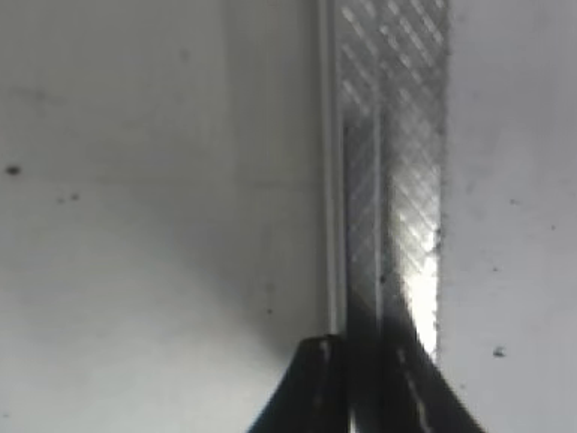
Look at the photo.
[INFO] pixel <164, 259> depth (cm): 11
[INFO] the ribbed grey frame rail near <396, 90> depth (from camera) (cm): 10
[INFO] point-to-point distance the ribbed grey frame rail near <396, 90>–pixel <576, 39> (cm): 3
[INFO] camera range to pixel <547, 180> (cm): 11
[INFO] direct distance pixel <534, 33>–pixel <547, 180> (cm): 2
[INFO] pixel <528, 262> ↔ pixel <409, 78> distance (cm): 4
